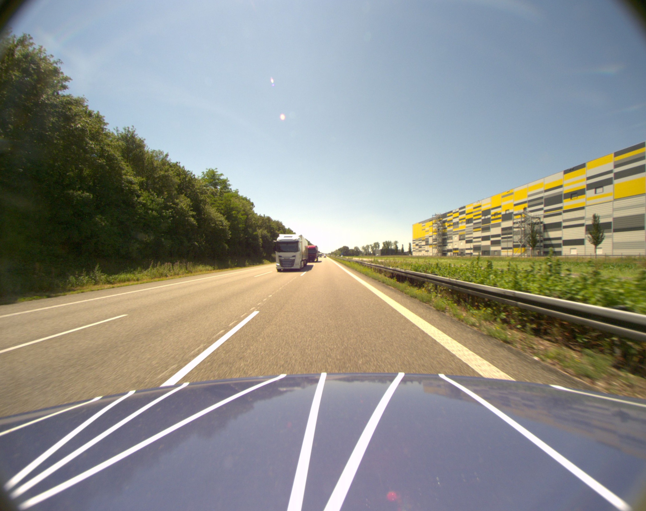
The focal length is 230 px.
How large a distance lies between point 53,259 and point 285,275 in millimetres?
14778

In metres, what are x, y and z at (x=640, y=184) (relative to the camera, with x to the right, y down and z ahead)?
(77.87, -17.35, 56.03)

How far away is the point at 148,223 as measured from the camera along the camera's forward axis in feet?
77.6

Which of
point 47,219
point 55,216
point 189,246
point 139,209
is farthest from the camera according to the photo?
point 189,246

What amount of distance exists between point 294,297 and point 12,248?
16914mm

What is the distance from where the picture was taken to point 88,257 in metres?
17.4

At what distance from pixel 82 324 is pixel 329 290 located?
8.14 meters

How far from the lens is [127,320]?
250 inches

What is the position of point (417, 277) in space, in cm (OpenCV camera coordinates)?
(367, 85, 883)

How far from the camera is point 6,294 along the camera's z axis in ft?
34.9

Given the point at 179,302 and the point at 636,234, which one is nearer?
the point at 179,302

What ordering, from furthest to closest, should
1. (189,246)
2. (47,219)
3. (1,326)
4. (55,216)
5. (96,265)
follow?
(189,246)
(96,265)
(55,216)
(47,219)
(1,326)

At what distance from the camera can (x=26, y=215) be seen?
13443 millimetres

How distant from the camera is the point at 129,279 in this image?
17.1 meters

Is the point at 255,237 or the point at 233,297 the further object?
the point at 255,237

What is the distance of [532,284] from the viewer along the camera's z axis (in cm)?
466

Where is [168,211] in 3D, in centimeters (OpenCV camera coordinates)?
(-1797, -509, 2681)

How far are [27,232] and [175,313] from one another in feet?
48.9

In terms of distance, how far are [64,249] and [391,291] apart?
2333cm

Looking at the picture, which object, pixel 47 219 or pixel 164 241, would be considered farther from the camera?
pixel 164 241

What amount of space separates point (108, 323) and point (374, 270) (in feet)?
56.2

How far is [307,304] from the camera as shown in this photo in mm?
7766

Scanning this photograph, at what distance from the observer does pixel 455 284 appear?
6.41 m
